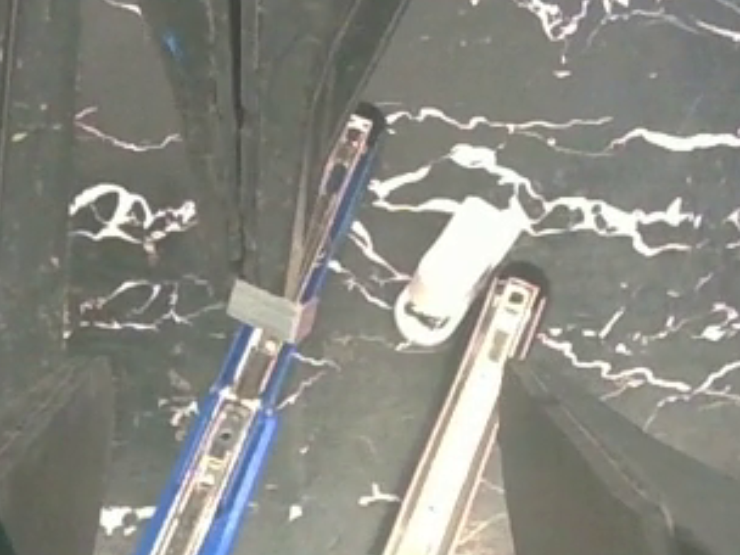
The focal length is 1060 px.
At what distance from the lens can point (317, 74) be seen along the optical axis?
0.147 meters

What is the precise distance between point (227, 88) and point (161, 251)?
32.5 centimetres

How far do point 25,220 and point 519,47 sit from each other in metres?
0.248

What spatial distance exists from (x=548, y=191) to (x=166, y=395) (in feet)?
0.639

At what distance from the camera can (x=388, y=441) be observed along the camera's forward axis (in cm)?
44.7

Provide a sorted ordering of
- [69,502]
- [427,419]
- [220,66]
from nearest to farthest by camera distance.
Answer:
1. [69,502]
2. [220,66]
3. [427,419]

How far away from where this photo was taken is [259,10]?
0.461ft

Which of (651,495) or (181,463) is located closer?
(651,495)

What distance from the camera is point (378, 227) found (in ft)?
1.567

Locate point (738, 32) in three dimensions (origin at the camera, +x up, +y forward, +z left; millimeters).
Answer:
(122, 524, -182)

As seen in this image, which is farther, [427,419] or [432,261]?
[427,419]

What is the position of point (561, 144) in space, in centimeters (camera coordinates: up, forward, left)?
(6.3, 49.7, -8.9)

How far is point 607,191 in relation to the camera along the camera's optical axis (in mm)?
491

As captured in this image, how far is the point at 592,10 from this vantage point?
1.712 ft

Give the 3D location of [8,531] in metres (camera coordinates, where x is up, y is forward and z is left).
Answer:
(-0.025, 0.104, 0.036)

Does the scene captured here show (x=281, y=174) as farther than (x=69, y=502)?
Yes

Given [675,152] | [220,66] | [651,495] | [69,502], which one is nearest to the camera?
[651,495]

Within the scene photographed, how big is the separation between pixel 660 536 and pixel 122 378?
38.6 cm

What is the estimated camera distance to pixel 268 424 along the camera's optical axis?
43.7cm

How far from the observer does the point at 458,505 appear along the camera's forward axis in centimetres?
42.0

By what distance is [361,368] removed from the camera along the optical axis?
45.6 centimetres

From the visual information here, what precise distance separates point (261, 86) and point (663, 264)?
1.197 ft

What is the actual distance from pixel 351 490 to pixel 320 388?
0.145 ft
